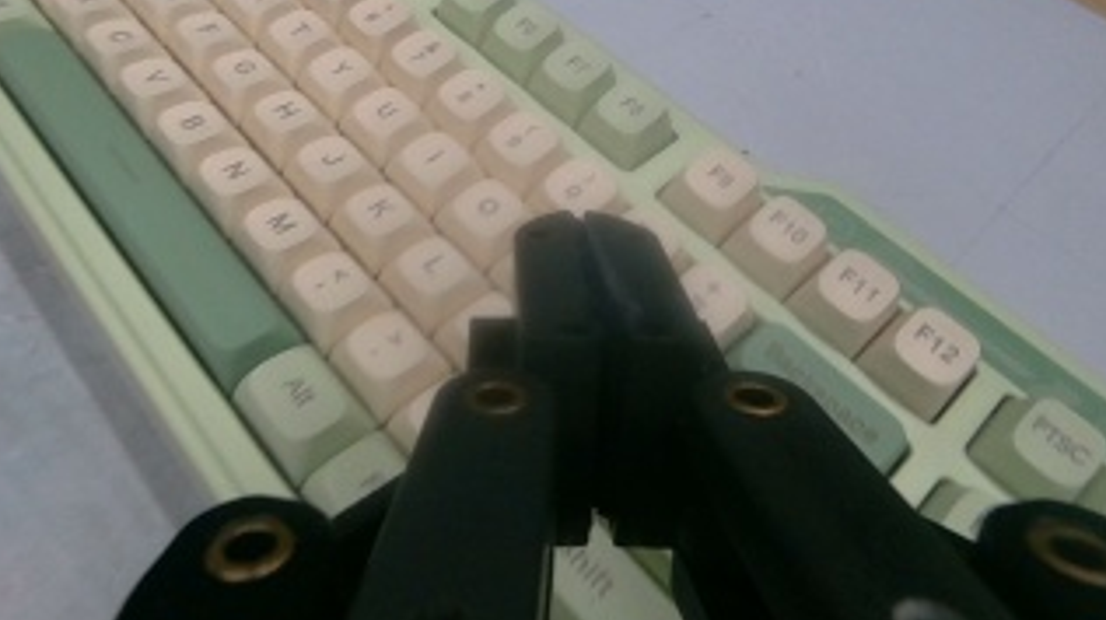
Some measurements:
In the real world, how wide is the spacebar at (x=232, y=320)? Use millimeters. 17
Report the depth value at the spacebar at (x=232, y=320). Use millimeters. 148
